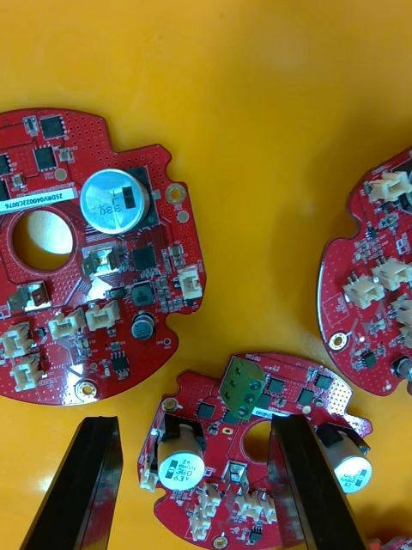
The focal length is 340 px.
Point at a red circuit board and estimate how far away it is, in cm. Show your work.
Position in the image: (222, 442)
Edge pixels: (171, 531), (309, 361)
Apparent size = √((309 − 171)² + (531 − 361)²) = 219 px
Physical size ≈ 8.9 cm
Distance from the camera = focal length × physical size ÷ apparent size = 340 × 8.9 ÷ 219 = 13.8 cm
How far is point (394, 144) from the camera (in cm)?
10.5
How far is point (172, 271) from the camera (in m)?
0.102
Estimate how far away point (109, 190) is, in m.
0.082
